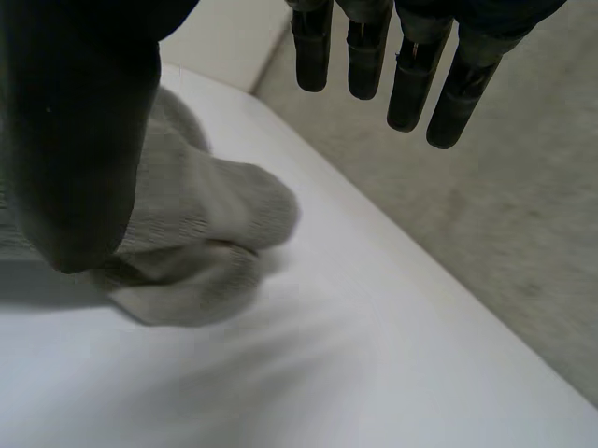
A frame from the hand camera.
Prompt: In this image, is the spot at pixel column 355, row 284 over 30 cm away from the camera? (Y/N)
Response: Y

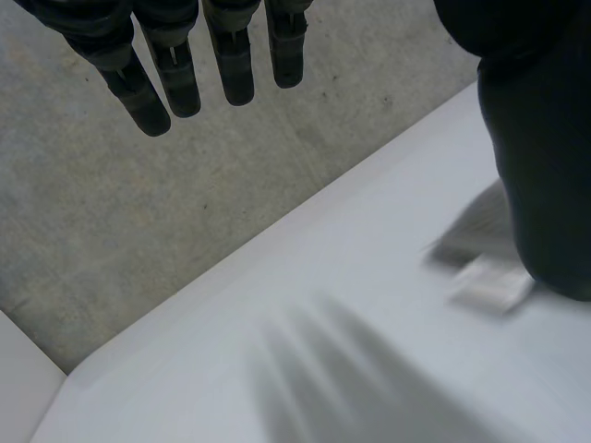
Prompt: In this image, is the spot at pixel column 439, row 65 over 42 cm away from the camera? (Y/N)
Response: Y

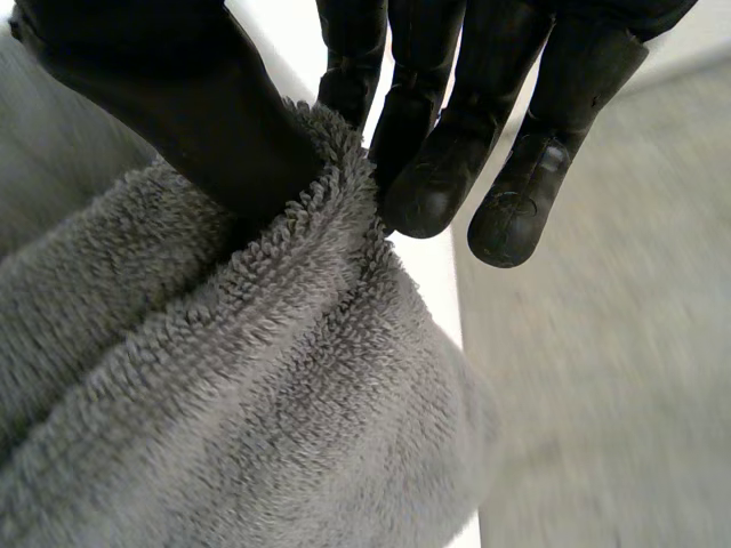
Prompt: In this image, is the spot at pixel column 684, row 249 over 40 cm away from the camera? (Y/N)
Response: Y

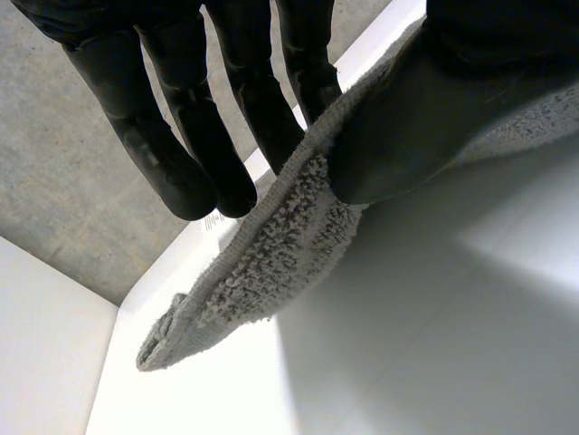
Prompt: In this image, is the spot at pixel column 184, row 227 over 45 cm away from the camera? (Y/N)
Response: Y

